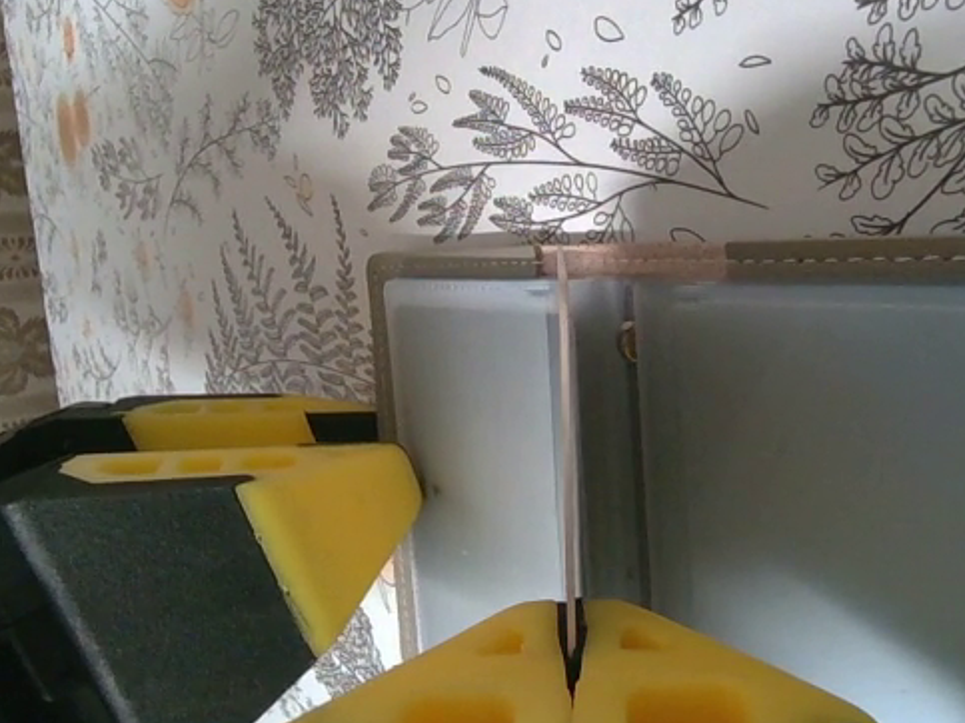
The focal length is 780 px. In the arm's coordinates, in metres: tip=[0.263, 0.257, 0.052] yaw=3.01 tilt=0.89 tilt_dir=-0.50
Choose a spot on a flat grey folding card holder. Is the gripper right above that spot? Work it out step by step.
Flat grey folding card holder: pixel (876, 506)
Going straight down, the gripper lands at: (738, 561)
Error right in the image ≈ 0.021 m
Error up in the image ≈ 0.014 m
Image right, in the arm's axes = (cos(yaw), sin(yaw)) = (cos(3.01), sin(3.01)) = (-0.991, 0.131)
Image up, in the arm's axes = (-sin(yaw), cos(yaw)) = (-0.131, -0.991)
Move = error right × image right + error up × image up = 0.021 × (-0.991, 0.131) + 0.014 × (-0.131, -0.991) = (-0.023, -0.011) m
Target = tip + move = (0.263, 0.257) + (-0.023, -0.011) = (0.240, 0.246) m
Distance to move = √((-0.023)² + (-0.011)²) = 0.025 m
Lined up (within 0.02 m)? 0.025 ≥ 0.02, so no
